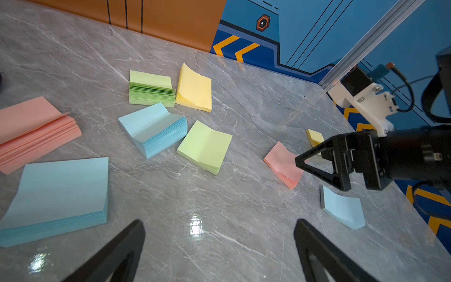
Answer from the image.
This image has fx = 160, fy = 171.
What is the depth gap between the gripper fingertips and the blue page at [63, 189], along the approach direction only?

6.9 centimetres

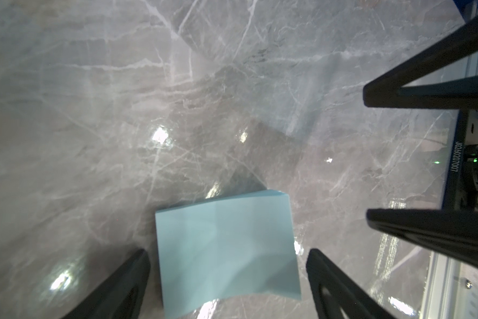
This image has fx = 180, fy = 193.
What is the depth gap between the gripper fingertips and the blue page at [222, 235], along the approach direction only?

1.2 centimetres

